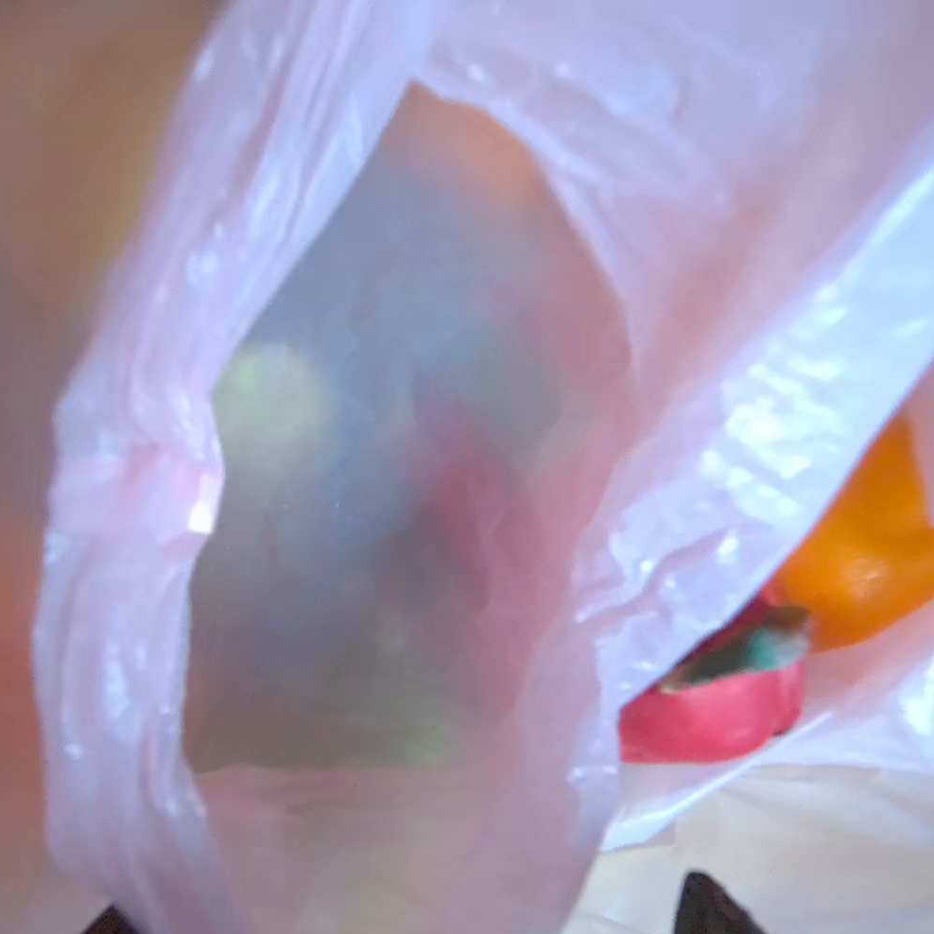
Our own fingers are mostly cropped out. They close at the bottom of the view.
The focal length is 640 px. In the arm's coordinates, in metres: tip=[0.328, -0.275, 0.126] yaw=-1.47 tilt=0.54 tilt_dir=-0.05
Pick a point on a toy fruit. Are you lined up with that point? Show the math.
Toy fruit: pixel (723, 702)
Going straight down, the gripper lands at: (381, 740)
Error right in the picture ≈ 0.064 m
Error up in the picture ≈ 0.024 m
Picture right, in the arm's axes = (cos(yaw), sin(yaw)) = (cos(-1.47), sin(-1.47)) = (0.101, -0.995)
Picture up, in the arm's axes = (-sin(yaw), cos(yaw)) = (0.995, 0.101)
Move = error right × picture right + error up × picture up = 0.064 × (0.101, -0.995) + 0.024 × (0.995, 0.101) = (0.030, -0.061) m
Goal = tip + move = (0.328, -0.275) + (0.030, -0.061) = (0.358, -0.336) m
Length of the move = √(0.030² + (-0.061)²) = 0.068 m
Lined up (within 0.02 m)? 0.068 ≥ 0.02, so no
